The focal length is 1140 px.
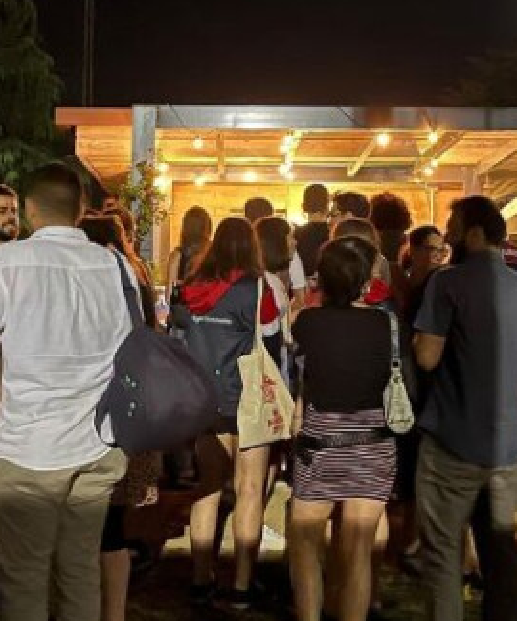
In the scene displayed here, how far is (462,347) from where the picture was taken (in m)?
4.51

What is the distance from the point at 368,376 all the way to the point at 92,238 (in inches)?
52.9

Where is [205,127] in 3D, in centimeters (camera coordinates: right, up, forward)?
(-68, 235, 1448)

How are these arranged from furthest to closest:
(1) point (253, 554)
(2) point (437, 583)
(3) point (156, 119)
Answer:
(3) point (156, 119) → (1) point (253, 554) → (2) point (437, 583)

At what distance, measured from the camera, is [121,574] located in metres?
4.87

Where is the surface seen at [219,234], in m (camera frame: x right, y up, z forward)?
(-0.20, 0.38, 5.64)

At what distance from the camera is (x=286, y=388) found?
5.58 metres

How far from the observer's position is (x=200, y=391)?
4017mm

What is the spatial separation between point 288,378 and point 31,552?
8.50ft

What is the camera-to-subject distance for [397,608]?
5.89 metres

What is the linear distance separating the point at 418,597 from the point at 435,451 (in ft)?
5.91

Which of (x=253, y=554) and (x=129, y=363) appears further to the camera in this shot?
(x=253, y=554)

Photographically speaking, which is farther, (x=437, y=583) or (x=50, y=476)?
(x=437, y=583)

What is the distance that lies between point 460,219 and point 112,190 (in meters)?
13.8

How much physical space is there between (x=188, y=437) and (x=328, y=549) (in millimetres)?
2469

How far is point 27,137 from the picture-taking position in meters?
27.0

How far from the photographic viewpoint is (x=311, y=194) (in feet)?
24.7

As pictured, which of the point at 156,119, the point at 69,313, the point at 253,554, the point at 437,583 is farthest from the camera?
the point at 156,119

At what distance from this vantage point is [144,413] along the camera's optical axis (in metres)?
3.88

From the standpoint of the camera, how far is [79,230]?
391cm

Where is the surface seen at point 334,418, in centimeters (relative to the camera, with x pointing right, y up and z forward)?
(30, -43, 459)

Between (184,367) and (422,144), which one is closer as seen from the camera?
(184,367)

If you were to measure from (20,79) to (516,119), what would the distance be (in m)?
15.2
